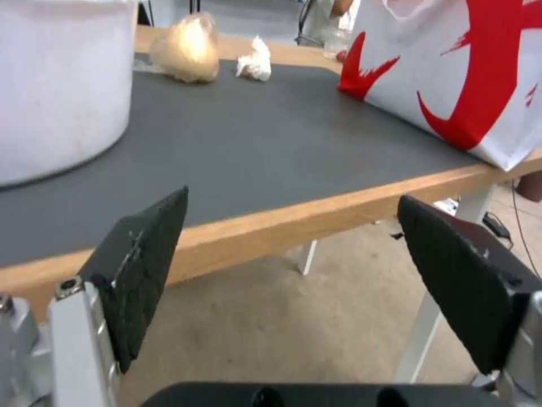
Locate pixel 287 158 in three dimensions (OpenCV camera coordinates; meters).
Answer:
(0.017, -0.035, 0.274)

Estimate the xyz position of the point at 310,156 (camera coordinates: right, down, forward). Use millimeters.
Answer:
(43, -38, 289)

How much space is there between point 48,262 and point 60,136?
69 millimetres

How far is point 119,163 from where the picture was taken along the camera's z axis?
21.4 cm

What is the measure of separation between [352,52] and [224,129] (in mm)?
312

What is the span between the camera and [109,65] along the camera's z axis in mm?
191

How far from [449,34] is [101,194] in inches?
16.23

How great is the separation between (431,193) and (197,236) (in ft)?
0.835

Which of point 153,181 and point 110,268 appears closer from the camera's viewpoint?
point 110,268

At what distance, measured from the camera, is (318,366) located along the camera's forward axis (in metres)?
0.990

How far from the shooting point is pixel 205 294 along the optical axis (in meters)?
1.130

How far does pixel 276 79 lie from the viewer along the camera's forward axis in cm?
49.4

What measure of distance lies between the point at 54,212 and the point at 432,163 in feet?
1.225

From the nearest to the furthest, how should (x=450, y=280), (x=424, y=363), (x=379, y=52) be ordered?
(x=450, y=280) < (x=379, y=52) < (x=424, y=363)

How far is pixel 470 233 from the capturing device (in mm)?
93

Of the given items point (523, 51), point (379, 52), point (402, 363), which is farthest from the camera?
point (402, 363)

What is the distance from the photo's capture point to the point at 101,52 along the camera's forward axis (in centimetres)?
17.8

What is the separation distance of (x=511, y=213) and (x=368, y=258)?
1.587 m

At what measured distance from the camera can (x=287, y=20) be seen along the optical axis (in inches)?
128.78

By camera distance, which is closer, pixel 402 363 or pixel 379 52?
pixel 379 52

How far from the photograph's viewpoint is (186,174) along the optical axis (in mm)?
220

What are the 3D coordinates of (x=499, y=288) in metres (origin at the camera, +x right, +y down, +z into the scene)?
(0.065, 0.018, 0.077)

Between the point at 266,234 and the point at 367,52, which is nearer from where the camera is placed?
the point at 266,234
